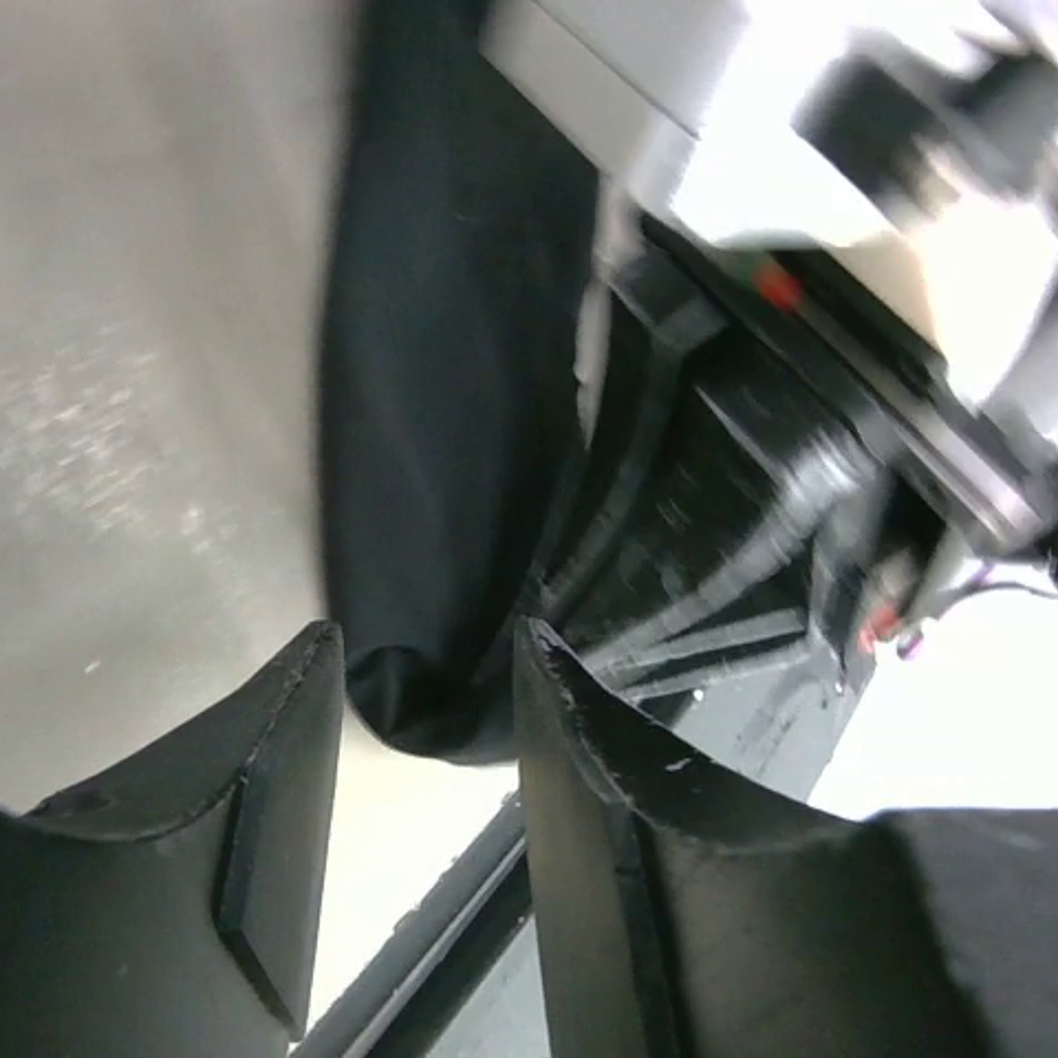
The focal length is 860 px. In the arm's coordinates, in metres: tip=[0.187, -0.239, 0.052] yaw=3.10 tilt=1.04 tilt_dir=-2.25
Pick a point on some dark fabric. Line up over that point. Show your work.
Dark fabric: pixel (463, 225)
Going straight down, the gripper lands at: (278, 607)
Gap right in the picture ≈ 0.053 m
Gap up in the picture ≈ 0.084 m
Picture right, in the arm's axes = (cos(yaw), sin(yaw)) = (cos(3.10), sin(3.10)) = (-0.999, 0.042)
Picture up, in the arm's axes = (-sin(yaw), cos(yaw)) = (-0.042, -0.999)
Move = gap right × picture right + gap up × picture up = 0.053 × (-0.999, 0.042) + 0.084 × (-0.042, -0.999) = (-0.056, -0.082) m
Goal = tip + move = (0.187, -0.239) + (-0.056, -0.082) = (0.131, -0.321) m
Distance to move = √((-0.056)² + (-0.082)²) = 0.099 m
Lined up before moving (within 0.02 m)? 0.099 ≥ 0.02, so no
